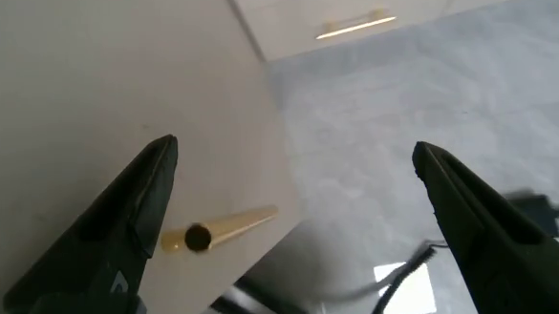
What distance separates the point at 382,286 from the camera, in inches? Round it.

Maybe 30 in.

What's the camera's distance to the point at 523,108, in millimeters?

747 mm from the camera.

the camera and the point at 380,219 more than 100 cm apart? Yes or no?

no

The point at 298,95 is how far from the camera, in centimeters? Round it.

Close to 82 cm.

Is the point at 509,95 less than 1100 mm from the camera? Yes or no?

yes

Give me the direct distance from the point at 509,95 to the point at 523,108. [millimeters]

I'd say 41 mm.

